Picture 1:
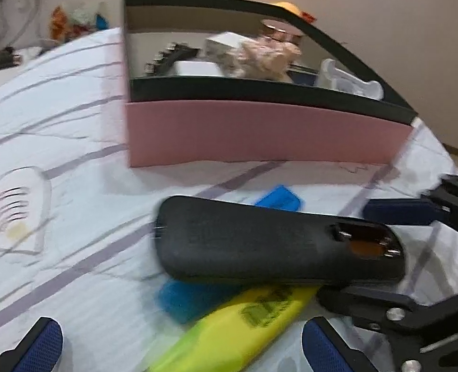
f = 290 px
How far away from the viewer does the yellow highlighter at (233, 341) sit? It's 4.0 inches away.
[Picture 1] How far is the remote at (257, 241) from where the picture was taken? 4.8 inches from the camera.
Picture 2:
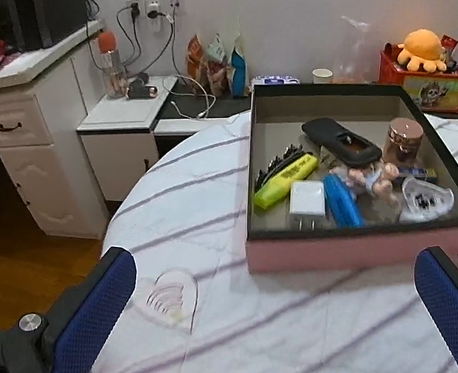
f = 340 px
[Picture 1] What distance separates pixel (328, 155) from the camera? Pixel (328, 155) sits about 8.6 inches away.
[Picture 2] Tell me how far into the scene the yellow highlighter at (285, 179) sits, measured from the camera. 15.1 inches from the camera.
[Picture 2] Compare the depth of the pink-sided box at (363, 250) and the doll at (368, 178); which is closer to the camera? The pink-sided box.
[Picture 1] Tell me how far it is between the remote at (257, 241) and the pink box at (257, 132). Around 3.4 inches, point to point.
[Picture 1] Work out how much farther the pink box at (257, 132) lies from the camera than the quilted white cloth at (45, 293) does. About 3.1 inches.
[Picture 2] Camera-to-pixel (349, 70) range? Maybe 46.0 inches.
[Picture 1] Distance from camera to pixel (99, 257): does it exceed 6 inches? nope
